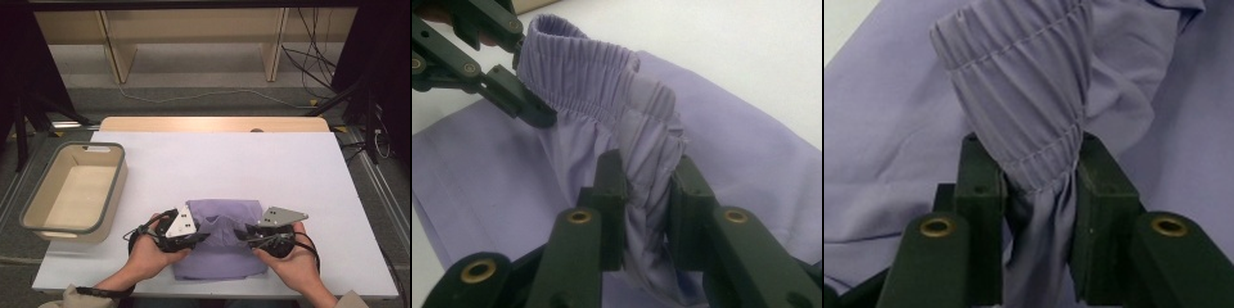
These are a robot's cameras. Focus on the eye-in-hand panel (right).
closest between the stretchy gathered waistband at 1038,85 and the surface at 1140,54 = stretchy gathered waistband at 1038,85
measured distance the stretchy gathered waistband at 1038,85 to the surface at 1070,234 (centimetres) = 3.3
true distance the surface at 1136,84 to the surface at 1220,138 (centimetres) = 5.9
